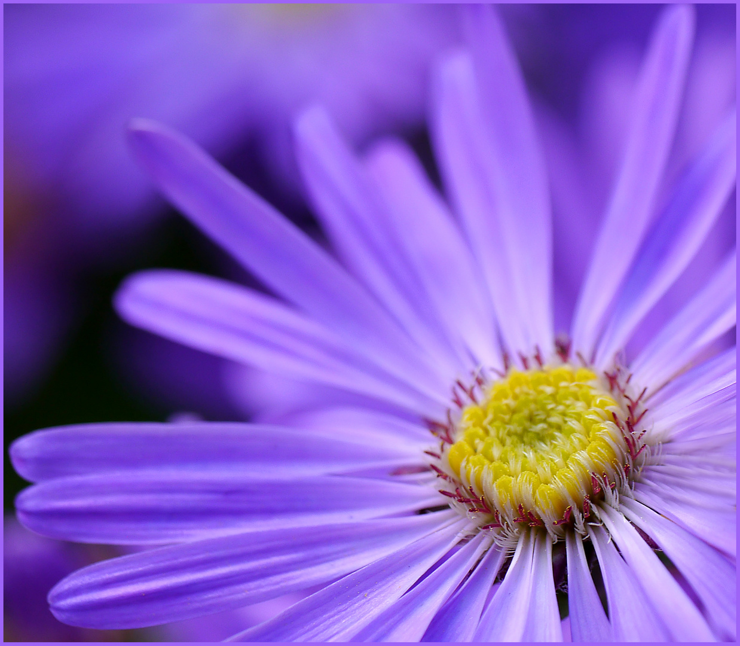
The direct distance between the elongated petal at 202,505 and the disc floret at 540,448 works out to 1.4 cm.
A ruler laid along the elongated petal at 202,505 would read about 1.6 cm.
The camera sees the elongated petal at 202,505 at a depth of 4.5 cm.
The disc floret at 540,448 has a depth from the camera of 4.9 cm.
